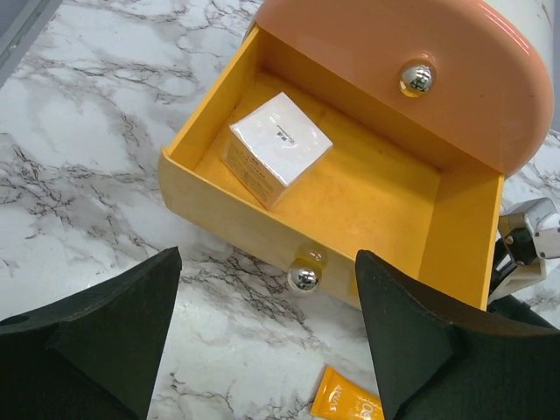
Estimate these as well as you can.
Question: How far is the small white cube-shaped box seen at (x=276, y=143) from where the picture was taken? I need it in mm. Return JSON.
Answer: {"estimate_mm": 240}

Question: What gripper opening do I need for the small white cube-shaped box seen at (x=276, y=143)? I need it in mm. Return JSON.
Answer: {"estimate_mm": 69}

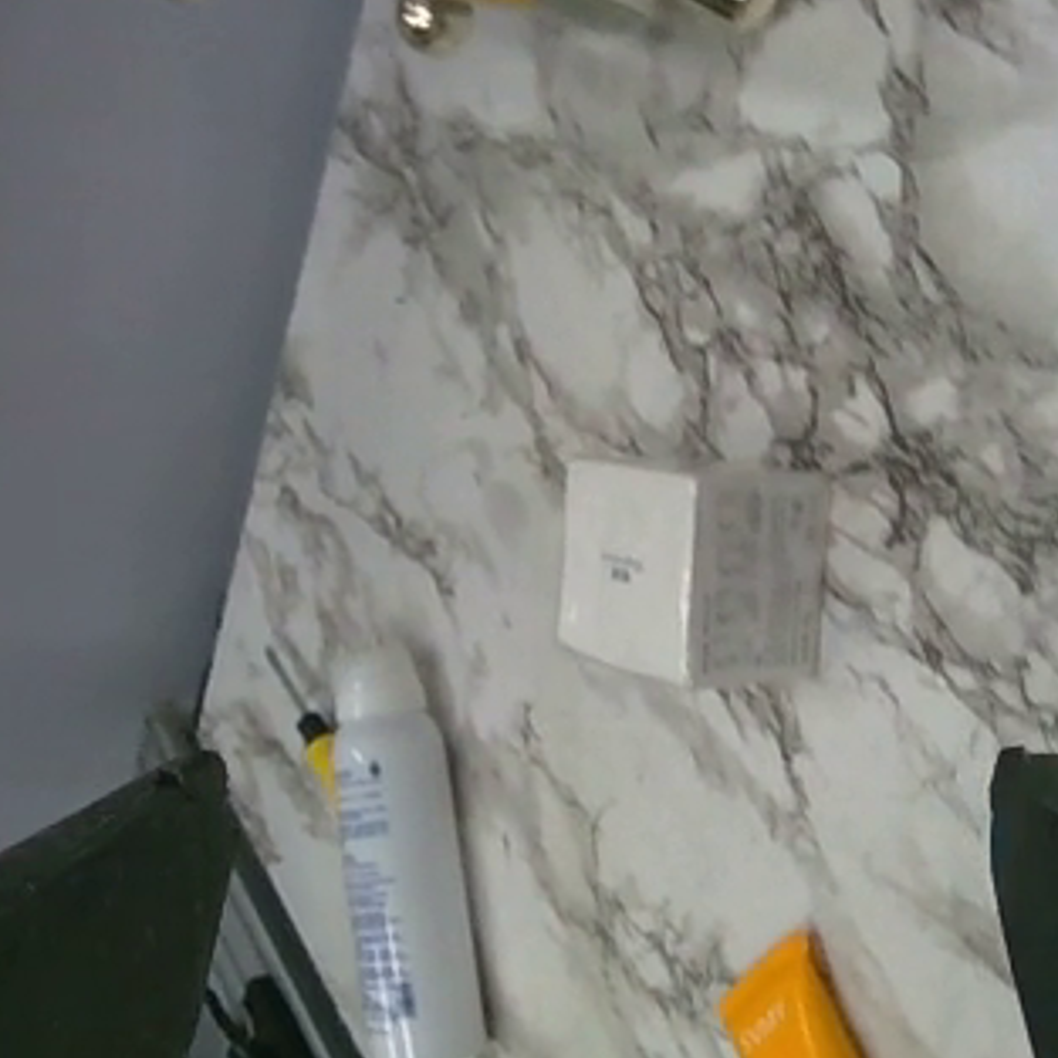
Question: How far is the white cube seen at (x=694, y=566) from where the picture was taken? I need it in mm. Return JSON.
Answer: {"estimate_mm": 333}

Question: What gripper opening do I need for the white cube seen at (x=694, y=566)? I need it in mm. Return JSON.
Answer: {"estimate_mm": 71}

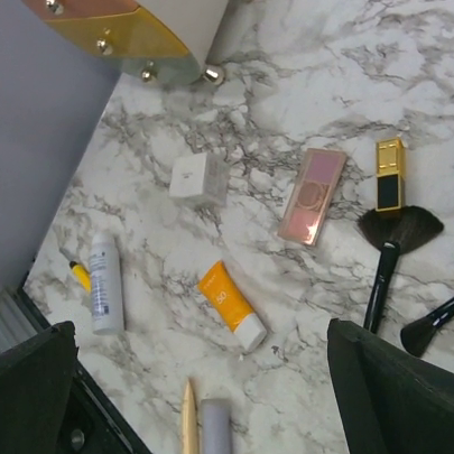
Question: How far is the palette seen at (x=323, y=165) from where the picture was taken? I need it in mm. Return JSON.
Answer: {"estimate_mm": 476}

